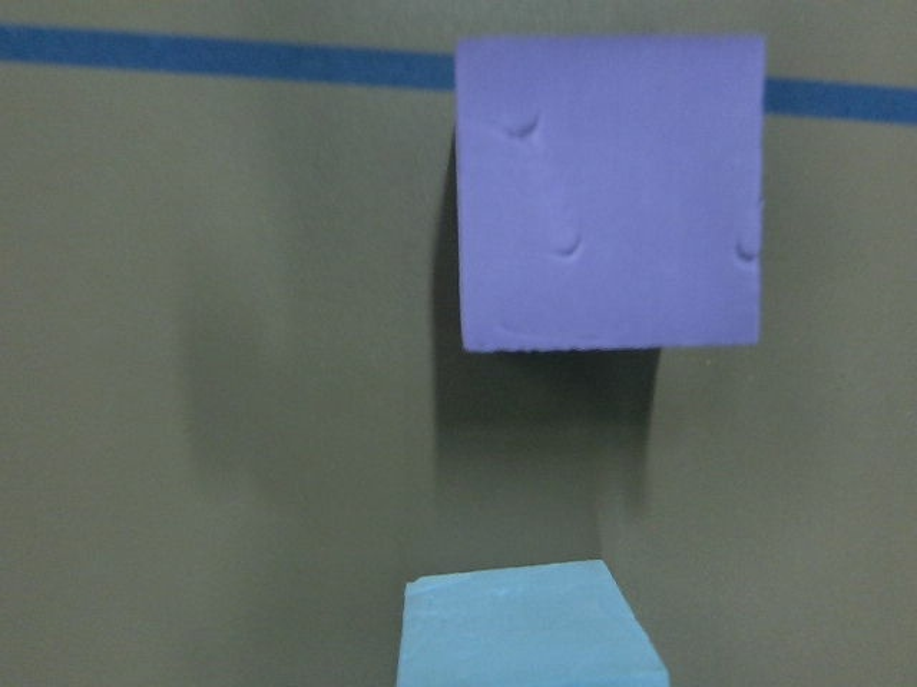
If the purple block located at (x=609, y=150) were dragged vertically to the bottom of the photo, would the bottom-right quarter contain it?
Answer:
Yes
Sweeping sideways from the photo's centre, which direction gets you to the purple block located at (x=609, y=150) before you hit the edge, right or left?
Answer:
Right
